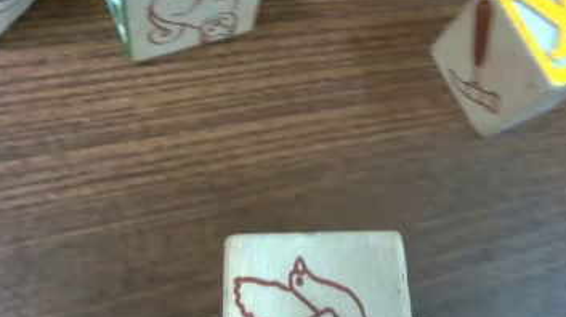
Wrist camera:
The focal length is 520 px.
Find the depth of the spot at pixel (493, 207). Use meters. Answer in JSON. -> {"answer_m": 0.129}
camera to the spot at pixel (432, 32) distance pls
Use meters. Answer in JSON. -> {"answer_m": 0.144}
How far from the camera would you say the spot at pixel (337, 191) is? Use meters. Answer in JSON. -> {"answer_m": 0.122}
